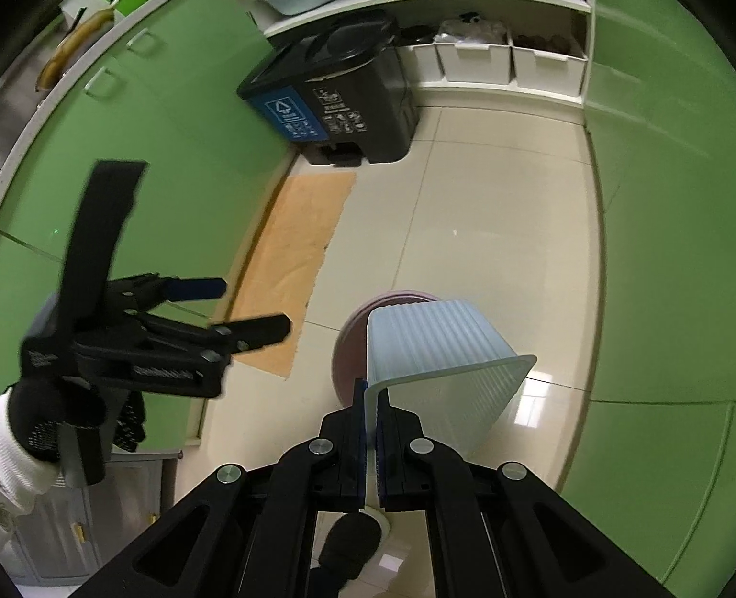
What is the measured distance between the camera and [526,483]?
0.185 feet

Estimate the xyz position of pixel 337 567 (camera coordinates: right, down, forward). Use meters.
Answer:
(-0.066, 0.550, 0.413)

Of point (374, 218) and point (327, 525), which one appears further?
point (374, 218)

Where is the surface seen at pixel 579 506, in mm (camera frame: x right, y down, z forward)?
(325, 310, 272)

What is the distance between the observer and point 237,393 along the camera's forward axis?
737mm

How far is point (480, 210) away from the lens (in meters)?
0.647

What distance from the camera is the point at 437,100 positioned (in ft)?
2.572

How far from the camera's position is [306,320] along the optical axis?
0.722m

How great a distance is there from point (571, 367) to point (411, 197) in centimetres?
55.5

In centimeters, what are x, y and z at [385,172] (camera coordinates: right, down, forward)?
(4.9, -36.2, 78.4)

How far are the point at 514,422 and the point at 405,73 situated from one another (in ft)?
2.966

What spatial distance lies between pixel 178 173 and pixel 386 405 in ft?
2.434

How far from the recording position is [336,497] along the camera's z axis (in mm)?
63

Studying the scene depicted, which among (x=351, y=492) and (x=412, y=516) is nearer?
(x=351, y=492)

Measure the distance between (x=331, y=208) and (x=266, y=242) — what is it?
22.8 centimetres

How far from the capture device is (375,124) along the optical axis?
656 mm

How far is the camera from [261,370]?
73.0 cm

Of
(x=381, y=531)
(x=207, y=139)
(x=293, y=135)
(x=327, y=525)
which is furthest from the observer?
(x=293, y=135)

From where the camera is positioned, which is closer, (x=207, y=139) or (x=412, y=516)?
(x=412, y=516)

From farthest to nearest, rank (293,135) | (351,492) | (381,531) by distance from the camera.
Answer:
(293,135) > (381,531) > (351,492)

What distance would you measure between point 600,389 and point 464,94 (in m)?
0.878

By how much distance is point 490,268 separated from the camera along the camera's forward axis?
1.968 feet

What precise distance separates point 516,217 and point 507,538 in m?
0.693
